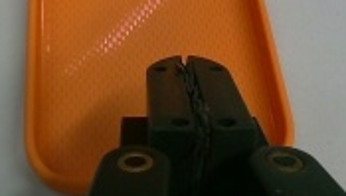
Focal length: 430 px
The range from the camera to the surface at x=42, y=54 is 5.2 inches.
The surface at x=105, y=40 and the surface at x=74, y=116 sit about 1.1 inches from each other.
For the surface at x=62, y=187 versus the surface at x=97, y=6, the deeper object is the surface at x=97, y=6.
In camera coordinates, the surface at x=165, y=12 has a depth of 5.7 inches.
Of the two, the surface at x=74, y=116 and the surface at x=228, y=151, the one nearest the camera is the surface at x=228, y=151.
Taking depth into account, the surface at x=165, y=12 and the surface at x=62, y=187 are 2.6 inches apart.
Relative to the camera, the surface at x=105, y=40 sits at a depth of 5.4 inches.
